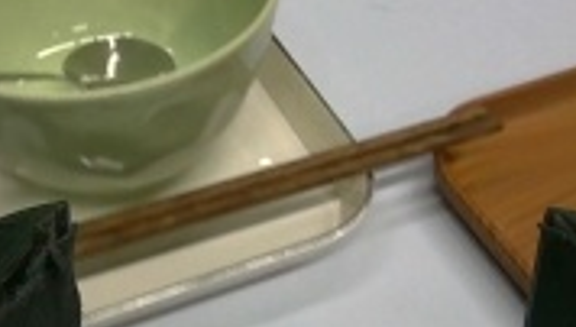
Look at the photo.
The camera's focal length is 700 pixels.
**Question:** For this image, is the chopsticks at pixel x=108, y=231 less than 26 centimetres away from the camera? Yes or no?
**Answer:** yes

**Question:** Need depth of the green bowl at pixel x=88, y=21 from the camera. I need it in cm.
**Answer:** 27.7 centimetres

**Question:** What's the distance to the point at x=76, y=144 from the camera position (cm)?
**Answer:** 19.4 centimetres

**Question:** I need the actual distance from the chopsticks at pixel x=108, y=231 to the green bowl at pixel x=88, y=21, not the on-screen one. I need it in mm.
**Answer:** 108 millimetres

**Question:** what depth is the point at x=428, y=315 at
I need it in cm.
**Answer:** 21.5 centimetres

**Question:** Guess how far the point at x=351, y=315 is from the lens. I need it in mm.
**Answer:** 214 millimetres

